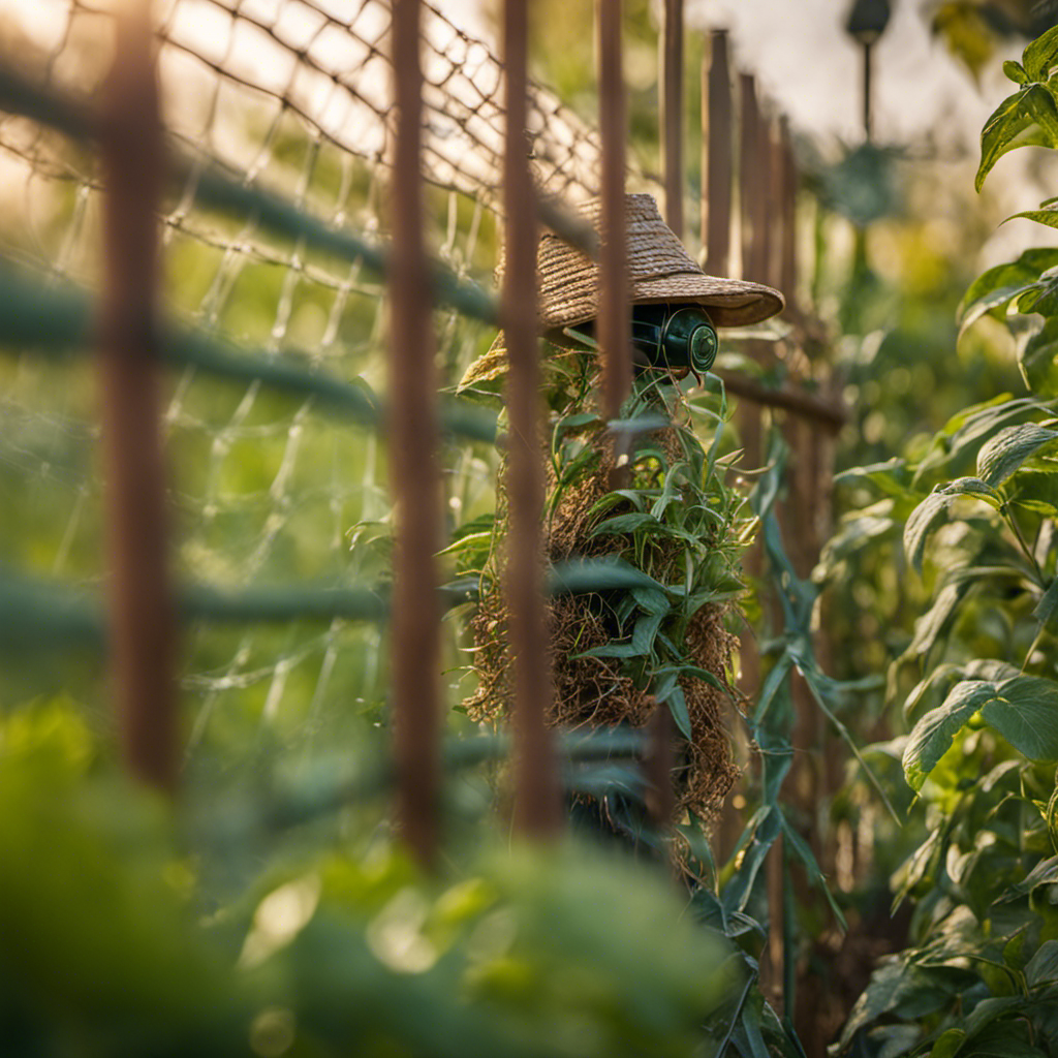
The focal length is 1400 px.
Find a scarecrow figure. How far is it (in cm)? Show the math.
Location: (634, 518)
Endpoints: (629, 194), (629, 835)
Size in the image = 835 - 194 = 641 px
True size ≈ 63.4 cm
Distance from the camera = focal length × true size / size in the image = 1400 × 63.4 / 641 = 138.5 cm
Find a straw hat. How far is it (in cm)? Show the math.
Location: (647, 283)
Endpoints: (472, 363), (777, 290)
Size in the image = √((777 - 472)² + (363 - 290)²) = 314 px
True size ≈ 31.7 cm
Distance from the camera = focal length × true size / size in the image = 1400 × 31.7 / 314 = 141.3 cm
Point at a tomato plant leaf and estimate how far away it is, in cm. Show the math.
Location: (941, 729)
Endpoints: (905, 778), (981, 680)
Size in the image = √((981 - 905)² + (778 - 680)²) = 124 px
True size ≈ 13.0 cm
Distance from the camera = focal length × true size / size in the image = 1400 × 13.0 / 124 = 146.8 cm
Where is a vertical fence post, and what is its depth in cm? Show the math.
Location: (751, 436)
Endpoints: (745, 74), (777, 1007)
Size in the image = √((777 - 745)² + (1007 - 74)²) = 934 px
True size ≈ 143.1 cm
Distance from the camera = focal length × true size / size in the image = 1400 × 143.1 / 934 = 214.5 cm
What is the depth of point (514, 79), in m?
1.09
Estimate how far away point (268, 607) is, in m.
0.89
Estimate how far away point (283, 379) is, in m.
0.88
